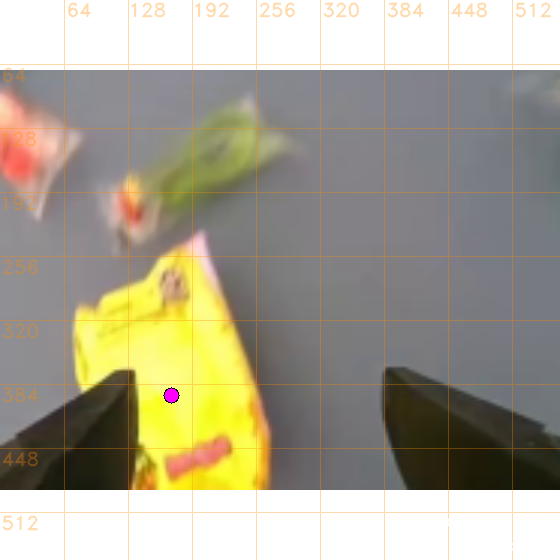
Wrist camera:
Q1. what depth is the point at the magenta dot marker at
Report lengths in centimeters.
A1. 15.5 cm

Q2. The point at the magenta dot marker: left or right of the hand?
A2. left

